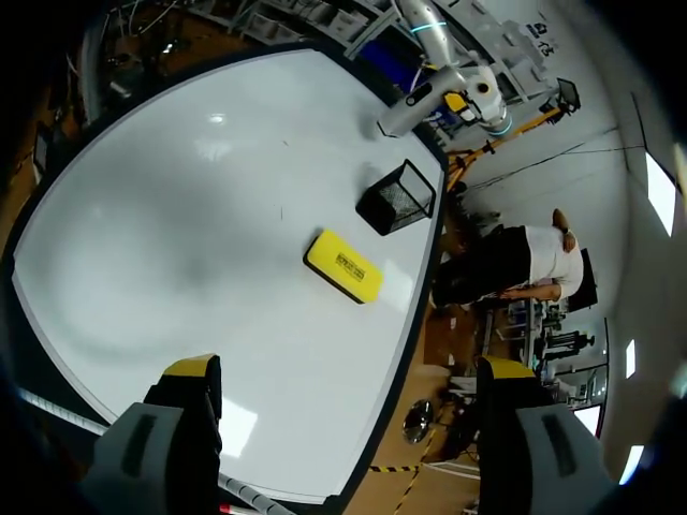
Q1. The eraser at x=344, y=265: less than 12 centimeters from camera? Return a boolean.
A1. false

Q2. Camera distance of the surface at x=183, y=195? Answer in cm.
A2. 20.6

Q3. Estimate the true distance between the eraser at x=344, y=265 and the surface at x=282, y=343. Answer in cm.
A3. 12.3

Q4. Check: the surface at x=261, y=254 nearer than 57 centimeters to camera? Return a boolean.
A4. true

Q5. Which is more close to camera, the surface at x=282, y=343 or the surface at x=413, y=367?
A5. surface at x=282, y=343

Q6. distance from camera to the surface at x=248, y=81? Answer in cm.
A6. 29.5

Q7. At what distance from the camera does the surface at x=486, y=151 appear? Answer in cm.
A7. 140.3

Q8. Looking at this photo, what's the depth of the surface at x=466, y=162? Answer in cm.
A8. 164.7

